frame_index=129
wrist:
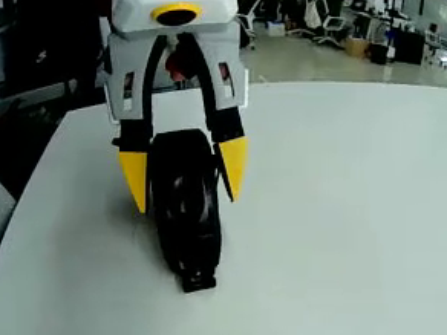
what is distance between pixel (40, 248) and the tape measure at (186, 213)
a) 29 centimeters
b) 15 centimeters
b) 15 centimeters

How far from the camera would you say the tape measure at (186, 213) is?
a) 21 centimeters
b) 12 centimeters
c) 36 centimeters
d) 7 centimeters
a) 21 centimeters

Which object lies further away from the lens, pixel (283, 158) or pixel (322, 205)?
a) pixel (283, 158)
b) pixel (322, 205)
a) pixel (283, 158)

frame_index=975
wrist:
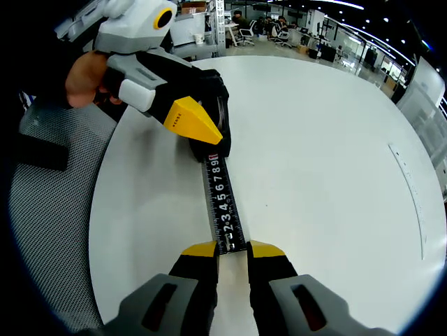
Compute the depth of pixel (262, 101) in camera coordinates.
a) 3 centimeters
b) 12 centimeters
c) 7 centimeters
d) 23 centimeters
d) 23 centimeters

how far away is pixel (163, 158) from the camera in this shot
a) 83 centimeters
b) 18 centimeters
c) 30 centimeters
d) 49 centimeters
b) 18 centimeters

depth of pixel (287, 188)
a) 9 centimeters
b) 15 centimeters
b) 15 centimeters

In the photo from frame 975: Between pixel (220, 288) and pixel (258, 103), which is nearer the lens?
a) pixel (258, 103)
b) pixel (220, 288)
b) pixel (220, 288)

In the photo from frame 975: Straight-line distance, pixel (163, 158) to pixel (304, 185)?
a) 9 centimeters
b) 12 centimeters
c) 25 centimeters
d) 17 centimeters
d) 17 centimeters

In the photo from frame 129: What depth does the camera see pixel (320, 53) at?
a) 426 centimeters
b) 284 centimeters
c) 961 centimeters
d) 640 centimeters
a) 426 centimeters

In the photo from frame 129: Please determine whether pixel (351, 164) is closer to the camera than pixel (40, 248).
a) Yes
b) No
b) No

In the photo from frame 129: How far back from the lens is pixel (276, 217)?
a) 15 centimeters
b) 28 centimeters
b) 28 centimeters

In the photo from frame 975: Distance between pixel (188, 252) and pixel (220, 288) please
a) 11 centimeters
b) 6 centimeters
b) 6 centimeters

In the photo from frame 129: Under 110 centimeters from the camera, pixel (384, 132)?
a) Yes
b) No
a) Yes

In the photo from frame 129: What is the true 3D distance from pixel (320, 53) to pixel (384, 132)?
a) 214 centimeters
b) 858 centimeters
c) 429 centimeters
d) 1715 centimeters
c) 429 centimeters

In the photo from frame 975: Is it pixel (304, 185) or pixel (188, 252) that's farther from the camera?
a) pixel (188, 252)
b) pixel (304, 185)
b) pixel (304, 185)

